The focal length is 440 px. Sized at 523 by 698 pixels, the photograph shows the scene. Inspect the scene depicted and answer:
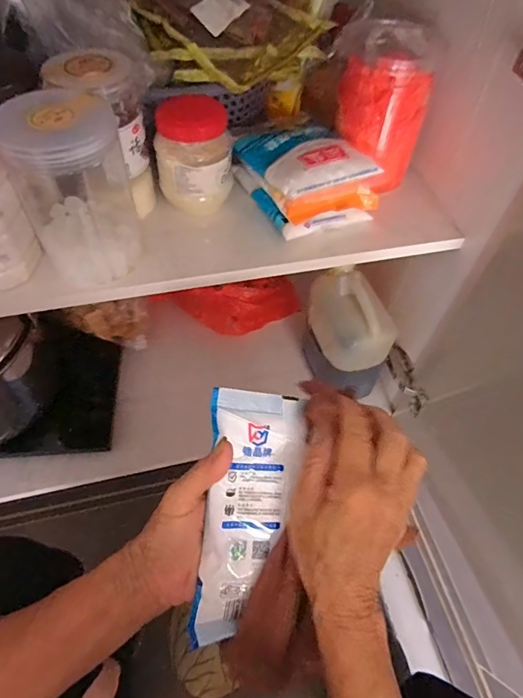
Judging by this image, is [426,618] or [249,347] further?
[249,347]

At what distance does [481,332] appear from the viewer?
890 mm

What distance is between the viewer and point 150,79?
450mm

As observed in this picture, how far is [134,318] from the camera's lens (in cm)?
76.6

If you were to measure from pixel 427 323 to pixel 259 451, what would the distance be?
401 millimetres

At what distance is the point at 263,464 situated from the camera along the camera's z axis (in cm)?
31.3

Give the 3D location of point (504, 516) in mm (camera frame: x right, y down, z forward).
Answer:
(444, 305, 798)

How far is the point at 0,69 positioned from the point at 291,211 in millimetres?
368

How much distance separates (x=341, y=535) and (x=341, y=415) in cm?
7.8

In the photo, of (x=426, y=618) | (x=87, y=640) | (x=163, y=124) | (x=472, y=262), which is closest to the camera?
(x=87, y=640)

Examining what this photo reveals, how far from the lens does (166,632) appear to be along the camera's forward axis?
2.066 feet

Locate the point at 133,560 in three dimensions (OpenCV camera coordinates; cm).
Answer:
(-8.7, 14.5, 29.9)

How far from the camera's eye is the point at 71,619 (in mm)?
287

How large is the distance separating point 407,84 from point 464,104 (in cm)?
6.7

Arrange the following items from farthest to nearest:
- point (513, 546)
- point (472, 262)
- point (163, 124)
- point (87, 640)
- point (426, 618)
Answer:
point (513, 546)
point (426, 618)
point (472, 262)
point (163, 124)
point (87, 640)

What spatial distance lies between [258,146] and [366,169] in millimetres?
124

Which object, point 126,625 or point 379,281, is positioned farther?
point 379,281

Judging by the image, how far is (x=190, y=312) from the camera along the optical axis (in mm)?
823

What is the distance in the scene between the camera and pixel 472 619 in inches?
26.09

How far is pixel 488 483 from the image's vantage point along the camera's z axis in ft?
2.731

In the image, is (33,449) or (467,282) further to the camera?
(33,449)

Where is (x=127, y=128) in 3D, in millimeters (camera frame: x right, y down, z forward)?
(-131, -216, 429)

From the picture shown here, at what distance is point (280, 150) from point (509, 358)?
25.39 inches
